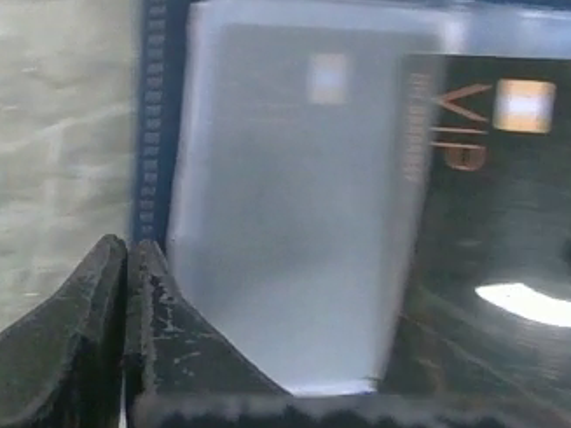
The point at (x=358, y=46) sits 17 centimeters from the camera.
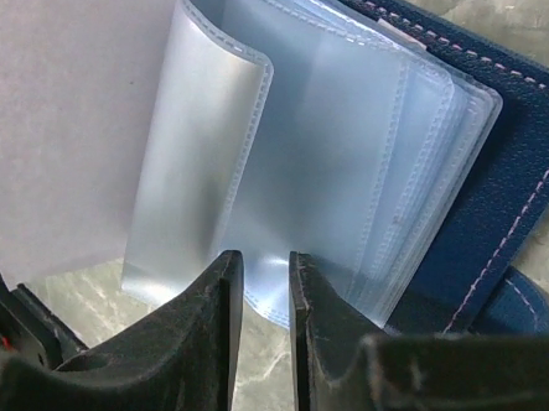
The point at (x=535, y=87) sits 10 centimeters from the camera.
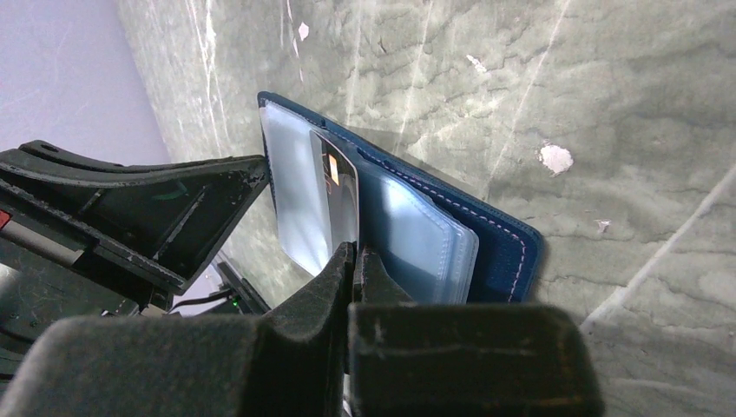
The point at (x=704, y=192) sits 7 centimeters from the camera.
